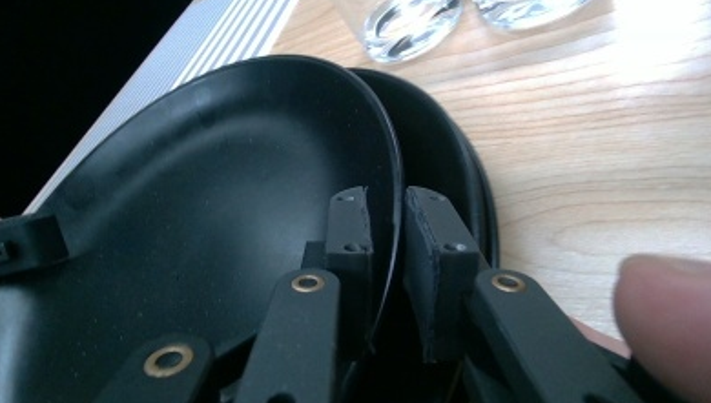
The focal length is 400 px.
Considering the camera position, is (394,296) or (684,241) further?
(684,241)

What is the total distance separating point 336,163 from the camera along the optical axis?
0.16 metres

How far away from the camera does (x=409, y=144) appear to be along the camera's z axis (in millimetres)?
132

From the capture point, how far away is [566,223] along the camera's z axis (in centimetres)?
13.2

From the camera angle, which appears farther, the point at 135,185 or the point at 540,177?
the point at 135,185

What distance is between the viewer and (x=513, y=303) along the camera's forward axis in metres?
0.06

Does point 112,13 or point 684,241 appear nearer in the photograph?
point 684,241

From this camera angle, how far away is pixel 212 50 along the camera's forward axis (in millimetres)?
434

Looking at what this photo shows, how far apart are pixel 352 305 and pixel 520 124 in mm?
123

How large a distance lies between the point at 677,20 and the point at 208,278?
0.729ft

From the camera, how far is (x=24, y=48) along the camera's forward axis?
98.0 centimetres

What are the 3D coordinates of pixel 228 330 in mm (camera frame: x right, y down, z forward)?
(-52, 54, 164)

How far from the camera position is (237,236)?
185 mm

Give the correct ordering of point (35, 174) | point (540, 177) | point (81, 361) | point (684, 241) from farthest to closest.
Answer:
point (35, 174)
point (81, 361)
point (540, 177)
point (684, 241)

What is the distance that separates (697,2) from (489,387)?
179 millimetres

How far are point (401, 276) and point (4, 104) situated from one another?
48.74 inches

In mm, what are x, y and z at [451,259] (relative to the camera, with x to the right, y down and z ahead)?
(18, 11, 73)

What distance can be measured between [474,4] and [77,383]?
0.26m

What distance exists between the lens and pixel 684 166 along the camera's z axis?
0.403 ft

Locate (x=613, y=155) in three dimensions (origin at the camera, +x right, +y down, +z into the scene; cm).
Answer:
(8.9, -1.6, 13.6)

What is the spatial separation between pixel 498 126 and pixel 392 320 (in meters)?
0.11

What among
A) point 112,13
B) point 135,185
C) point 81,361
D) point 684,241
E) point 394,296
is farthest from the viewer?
point 112,13

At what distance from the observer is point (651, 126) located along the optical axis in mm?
135
